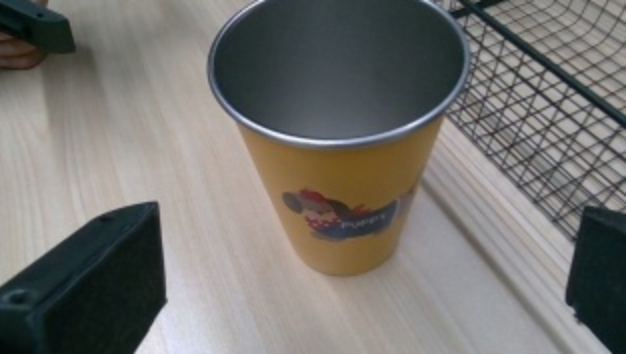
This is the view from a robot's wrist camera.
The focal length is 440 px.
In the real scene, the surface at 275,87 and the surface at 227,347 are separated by 12.0 centimetres, point to point.
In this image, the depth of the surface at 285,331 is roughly 20.1 centimetres.
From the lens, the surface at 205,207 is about 24.8 centimetres away.
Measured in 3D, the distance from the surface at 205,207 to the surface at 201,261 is 3.4 centimetres.
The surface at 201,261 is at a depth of 22.7 centimetres.
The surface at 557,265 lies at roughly 21.1 centimetres from the camera.
